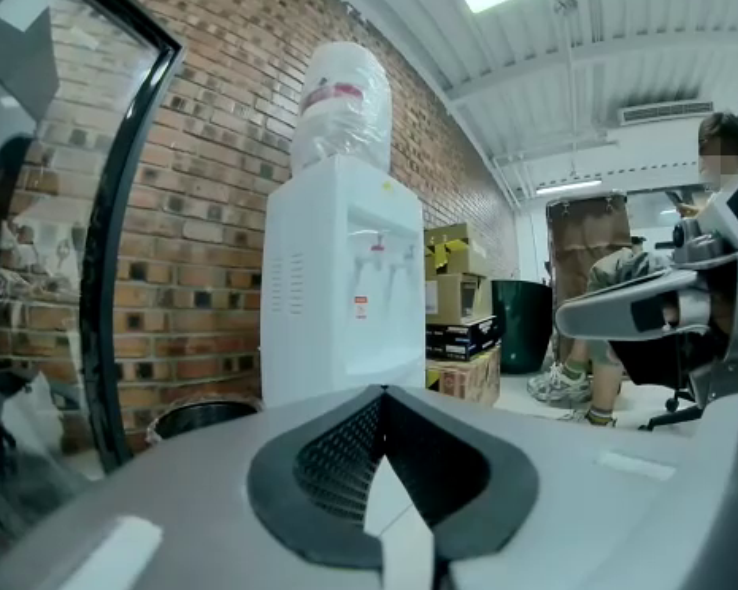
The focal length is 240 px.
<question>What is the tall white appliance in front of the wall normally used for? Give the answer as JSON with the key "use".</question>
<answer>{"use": "dispensing drinking water"}</answer>
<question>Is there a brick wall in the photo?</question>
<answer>Yes, there is.</answer>
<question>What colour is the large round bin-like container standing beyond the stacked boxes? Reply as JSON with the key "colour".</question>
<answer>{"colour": "green"}</answer>
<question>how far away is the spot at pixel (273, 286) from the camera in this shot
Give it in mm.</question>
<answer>506</answer>
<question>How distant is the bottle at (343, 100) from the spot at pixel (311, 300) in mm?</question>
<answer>470</answer>
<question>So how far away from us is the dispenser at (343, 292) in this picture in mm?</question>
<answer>386</answer>
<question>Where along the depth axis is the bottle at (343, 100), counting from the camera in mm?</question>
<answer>457</answer>
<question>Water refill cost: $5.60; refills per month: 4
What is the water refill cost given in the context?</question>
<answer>It is $5.60.</answer>
